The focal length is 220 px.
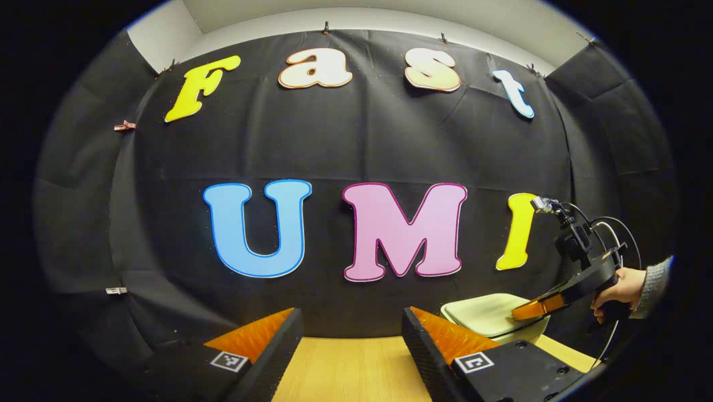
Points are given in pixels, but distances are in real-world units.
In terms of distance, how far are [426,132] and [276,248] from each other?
0.568 meters

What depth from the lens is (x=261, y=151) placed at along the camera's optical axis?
1.854ft

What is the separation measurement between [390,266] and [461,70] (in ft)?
2.646

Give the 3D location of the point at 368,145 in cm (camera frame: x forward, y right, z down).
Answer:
(57.5, 3.4, -17.4)

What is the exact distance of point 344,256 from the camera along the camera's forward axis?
56.8 cm

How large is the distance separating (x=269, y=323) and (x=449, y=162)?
0.616m

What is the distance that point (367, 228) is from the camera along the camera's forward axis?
0.566 metres

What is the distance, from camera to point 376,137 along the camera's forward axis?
577 millimetres

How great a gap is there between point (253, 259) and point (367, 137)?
0.506m

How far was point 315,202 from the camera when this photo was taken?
56.3 centimetres

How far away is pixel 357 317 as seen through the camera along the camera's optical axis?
0.588 m

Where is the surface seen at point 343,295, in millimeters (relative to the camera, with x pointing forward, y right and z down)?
(578, -36, 313)

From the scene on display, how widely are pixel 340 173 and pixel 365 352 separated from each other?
640mm

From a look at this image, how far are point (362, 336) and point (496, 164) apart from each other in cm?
77.1

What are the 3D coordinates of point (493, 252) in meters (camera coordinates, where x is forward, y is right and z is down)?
(0.570, 0.436, 0.177)

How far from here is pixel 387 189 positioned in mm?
565

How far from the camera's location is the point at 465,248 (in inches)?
22.51

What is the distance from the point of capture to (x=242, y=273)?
1.787ft
